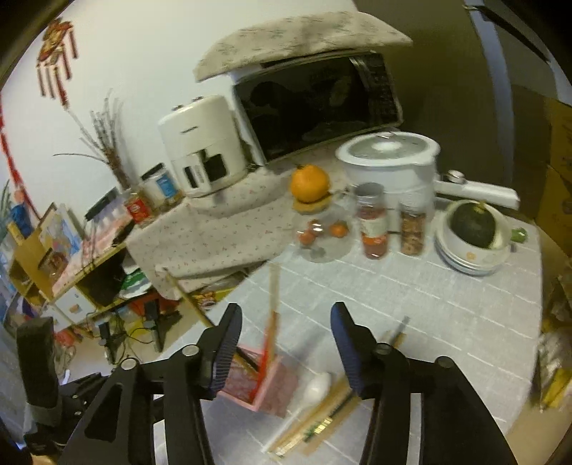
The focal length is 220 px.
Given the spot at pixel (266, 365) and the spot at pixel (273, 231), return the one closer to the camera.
The spot at pixel (266, 365)
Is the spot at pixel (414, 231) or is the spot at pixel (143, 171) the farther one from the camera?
The spot at pixel (143, 171)
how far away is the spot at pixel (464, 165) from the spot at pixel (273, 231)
70.4 centimeters
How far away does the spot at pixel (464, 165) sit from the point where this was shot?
52.1 centimeters
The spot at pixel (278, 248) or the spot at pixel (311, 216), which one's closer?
The spot at pixel (311, 216)
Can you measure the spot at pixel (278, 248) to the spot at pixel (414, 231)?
43.6 centimeters
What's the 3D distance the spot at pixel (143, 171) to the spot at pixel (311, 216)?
79.9 centimeters
